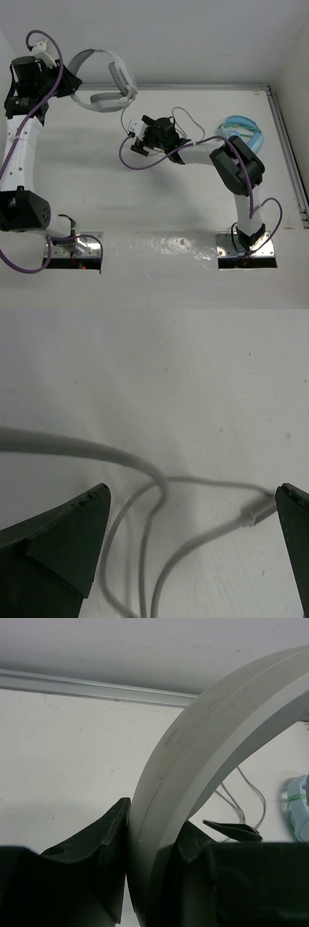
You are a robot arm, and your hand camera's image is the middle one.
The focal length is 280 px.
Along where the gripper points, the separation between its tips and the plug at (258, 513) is 1.8 inches.
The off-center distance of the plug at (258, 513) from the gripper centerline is 2.4 inches to the right.
